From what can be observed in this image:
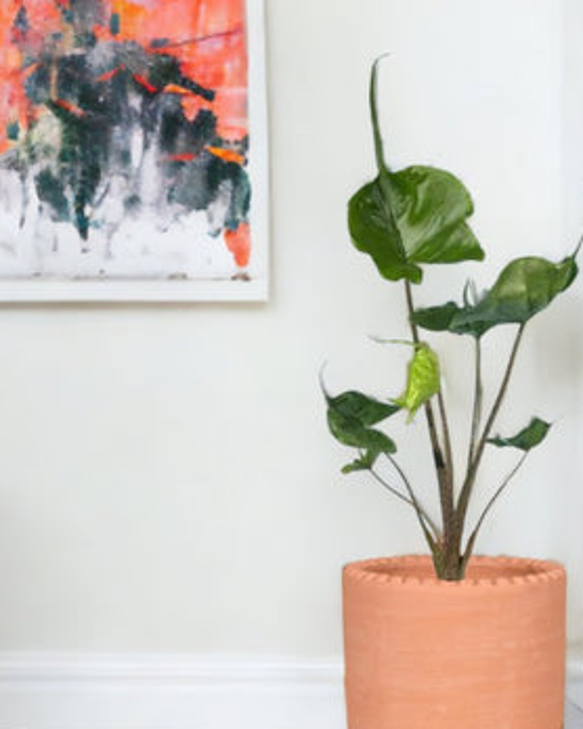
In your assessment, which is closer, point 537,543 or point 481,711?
point 481,711

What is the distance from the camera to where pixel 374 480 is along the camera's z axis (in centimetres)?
217

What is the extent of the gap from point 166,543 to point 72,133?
0.60 metres

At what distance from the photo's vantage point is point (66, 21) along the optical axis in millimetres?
2127

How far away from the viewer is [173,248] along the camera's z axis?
2136mm

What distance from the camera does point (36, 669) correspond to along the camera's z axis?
2166mm

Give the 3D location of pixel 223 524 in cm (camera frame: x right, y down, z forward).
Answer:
(-10, 23, 218)

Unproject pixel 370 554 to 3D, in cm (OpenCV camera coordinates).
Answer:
(11, 27, 217)

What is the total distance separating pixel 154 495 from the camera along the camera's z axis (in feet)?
7.15

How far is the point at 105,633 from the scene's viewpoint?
2.18 meters

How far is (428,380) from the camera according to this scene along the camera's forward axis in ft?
6.01

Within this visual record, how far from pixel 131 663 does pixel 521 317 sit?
2.51 feet

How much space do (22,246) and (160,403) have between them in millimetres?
299

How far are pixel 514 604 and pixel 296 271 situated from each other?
0.59m

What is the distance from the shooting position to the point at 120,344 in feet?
7.12

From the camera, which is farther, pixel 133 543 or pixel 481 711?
pixel 133 543

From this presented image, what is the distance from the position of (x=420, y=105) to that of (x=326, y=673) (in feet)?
2.70

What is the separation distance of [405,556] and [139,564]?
0.39m

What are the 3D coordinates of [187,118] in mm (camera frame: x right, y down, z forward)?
(-147, -349, 2126)

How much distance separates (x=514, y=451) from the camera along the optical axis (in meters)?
2.17
